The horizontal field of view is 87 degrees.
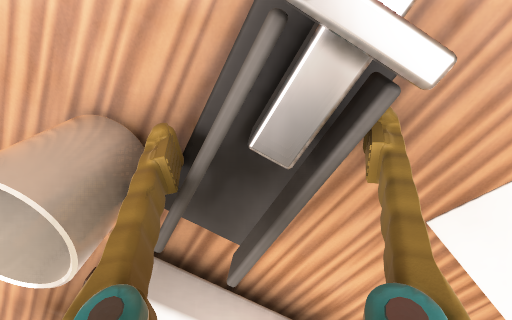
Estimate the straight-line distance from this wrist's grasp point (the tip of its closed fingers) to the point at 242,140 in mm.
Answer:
18

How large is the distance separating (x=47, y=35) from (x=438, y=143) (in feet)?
0.898

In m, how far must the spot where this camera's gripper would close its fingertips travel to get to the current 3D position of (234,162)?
0.033

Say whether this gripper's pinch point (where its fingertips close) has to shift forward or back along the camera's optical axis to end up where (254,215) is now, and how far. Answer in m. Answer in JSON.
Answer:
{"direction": "forward", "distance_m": 0.037}

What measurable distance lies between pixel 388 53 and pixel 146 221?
0.365 ft

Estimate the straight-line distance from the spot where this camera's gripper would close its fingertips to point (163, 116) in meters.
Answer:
0.081

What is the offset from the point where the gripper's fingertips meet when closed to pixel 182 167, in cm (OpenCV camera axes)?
(-6.2, 2.1, 2.3)

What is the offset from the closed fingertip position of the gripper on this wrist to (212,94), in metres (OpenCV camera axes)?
(-0.035, -0.026, -0.006)

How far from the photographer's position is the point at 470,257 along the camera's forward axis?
0.739 feet

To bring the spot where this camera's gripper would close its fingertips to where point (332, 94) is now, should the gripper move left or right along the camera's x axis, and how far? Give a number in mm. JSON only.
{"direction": "right", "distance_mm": 24}

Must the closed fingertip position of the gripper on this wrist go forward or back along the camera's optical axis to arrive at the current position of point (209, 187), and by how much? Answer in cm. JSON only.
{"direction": "forward", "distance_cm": 2.9}

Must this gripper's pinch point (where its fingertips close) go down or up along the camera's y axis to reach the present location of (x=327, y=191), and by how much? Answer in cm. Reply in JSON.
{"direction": "down", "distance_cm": 4.0}

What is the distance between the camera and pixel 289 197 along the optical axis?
0.152 m

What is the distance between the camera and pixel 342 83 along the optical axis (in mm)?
111

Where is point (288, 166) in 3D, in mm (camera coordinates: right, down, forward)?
(16, 3, 133)

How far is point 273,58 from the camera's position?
0.155m

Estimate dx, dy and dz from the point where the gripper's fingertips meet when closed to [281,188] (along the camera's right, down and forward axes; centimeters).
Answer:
(1.1, 3.6, 2.2)

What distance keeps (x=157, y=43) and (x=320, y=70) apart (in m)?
0.117

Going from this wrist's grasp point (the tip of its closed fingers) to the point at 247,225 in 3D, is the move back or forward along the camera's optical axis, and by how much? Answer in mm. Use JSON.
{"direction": "forward", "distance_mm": 43}

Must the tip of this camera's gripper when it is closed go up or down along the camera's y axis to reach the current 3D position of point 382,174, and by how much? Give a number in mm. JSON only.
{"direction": "down", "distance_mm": 22}
